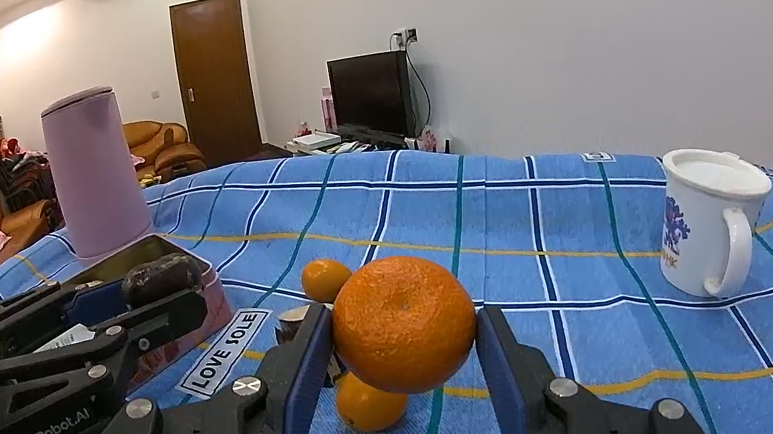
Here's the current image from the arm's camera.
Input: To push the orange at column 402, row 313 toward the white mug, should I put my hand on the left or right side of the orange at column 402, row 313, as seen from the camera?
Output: left
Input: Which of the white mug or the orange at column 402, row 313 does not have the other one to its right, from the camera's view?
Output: the white mug
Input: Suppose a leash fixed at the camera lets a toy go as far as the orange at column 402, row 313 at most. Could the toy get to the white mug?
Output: no
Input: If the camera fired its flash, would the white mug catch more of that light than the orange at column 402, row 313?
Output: no
